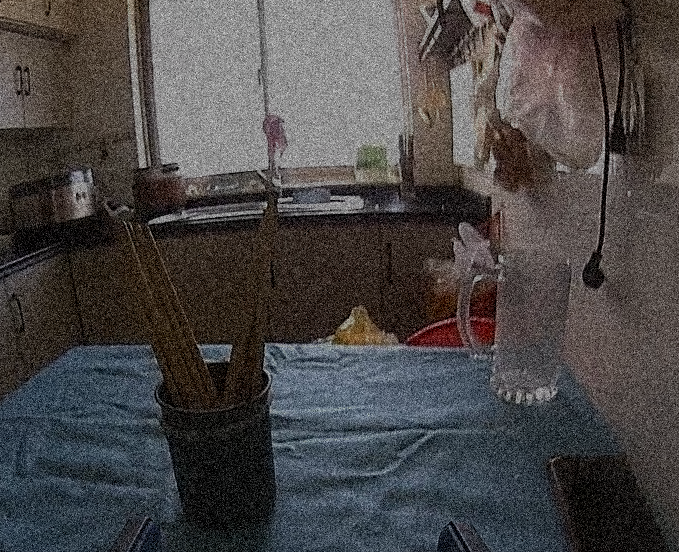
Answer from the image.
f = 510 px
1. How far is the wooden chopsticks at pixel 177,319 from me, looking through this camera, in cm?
36.1
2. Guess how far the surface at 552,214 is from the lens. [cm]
93.7
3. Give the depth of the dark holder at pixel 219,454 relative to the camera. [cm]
30.5
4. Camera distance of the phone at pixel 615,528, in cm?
29.3
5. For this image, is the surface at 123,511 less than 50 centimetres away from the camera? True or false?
True.
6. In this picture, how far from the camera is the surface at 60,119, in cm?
195.5
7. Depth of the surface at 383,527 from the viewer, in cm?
32.5
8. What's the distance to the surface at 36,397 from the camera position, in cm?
53.1
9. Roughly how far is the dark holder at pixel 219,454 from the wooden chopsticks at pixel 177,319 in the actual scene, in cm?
11.0
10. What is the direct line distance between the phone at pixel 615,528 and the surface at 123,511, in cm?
38.0
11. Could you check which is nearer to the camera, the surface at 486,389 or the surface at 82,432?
surface at 82,432
